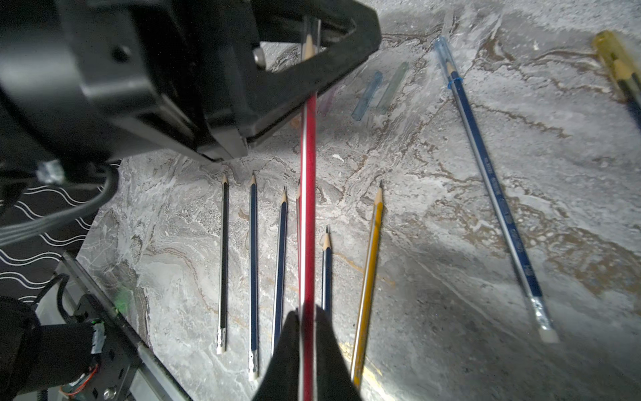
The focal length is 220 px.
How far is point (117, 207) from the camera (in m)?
0.44
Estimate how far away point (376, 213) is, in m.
0.18
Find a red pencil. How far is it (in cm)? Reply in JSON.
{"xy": [308, 174], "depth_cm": 9.2}
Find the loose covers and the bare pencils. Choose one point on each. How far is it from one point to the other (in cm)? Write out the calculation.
Loose covers: pixel (366, 95), depth ≈ 22.5 cm
Bare pencils: pixel (253, 271), depth ≈ 22.1 cm
Offset in the image plane ≈ 19.8 cm
Depth offset = 22.5 - 22.1 = 0.4 cm
Distance = √(offset in the image plane² + depth offset²) = √(19.8² + 0.4²) = 19.8 cm
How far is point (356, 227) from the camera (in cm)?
18.8
